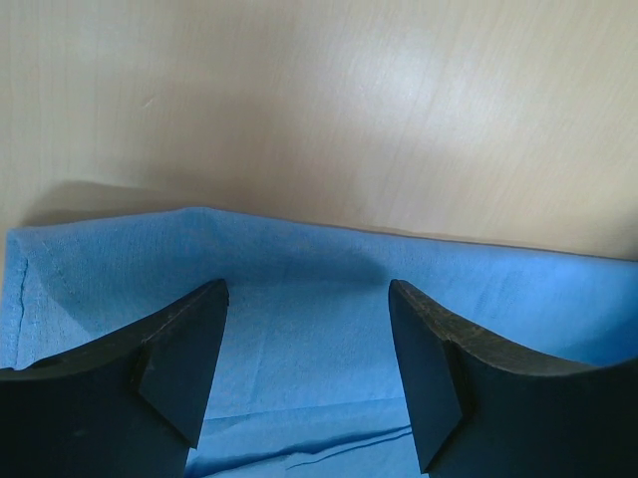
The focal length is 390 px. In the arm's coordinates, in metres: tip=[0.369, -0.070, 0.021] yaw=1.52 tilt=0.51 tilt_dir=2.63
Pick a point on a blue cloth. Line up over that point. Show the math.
Blue cloth: at (306, 402)
Spot straight below the gripper: (304, 283)
Offset right in the picture ≈ -0.002 m
Offset up in the picture ≈ -0.063 m
Picture right, in the arm's axes = (cos(yaw), sin(yaw)) = (cos(1.52), sin(1.52)) = (0.051, 0.999)
Picture up, in the arm's axes = (-sin(yaw), cos(yaw)) = (-0.999, 0.051)
Move = offset right · picture right + offset up · picture up = -0.002 · (0.051, 0.999) + (-0.063) · (-0.999, 0.051) = (0.063, -0.005) m
Target = tip + move = (0.369, -0.070) + (0.063, -0.005) = (0.432, -0.075) m
Length of the move = √(0.063² + (-0.005)²) = 0.063 m
Lined up to begin with (within 0.02 m)? 0.063 ≥ 0.02, so no
